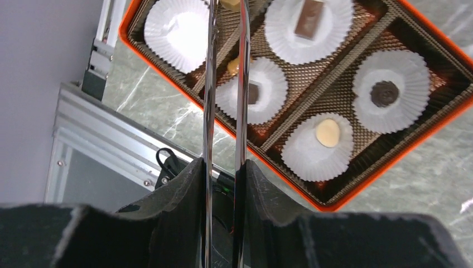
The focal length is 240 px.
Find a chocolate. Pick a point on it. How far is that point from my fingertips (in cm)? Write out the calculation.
Where the fingertips would meet: at (225, 163), depth ≈ 14.9 cm
Chocolate: at (385, 92), depth ≈ 26.7 cm
Forward = object depth - fingertip depth = 26.7 - 14.9 = 11.8 cm
Right of the fingertips ≈ 17.3 cm
Down from the fingertips ≈ -6.6 cm
Distance = sqrt(forward^2 + right^2 + down^2) = sqrt(11.8^2 + 17.3^2 + (-6.6)^2) = 22.0 cm
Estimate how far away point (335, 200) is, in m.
0.278
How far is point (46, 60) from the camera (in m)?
0.323
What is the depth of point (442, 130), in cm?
27.7
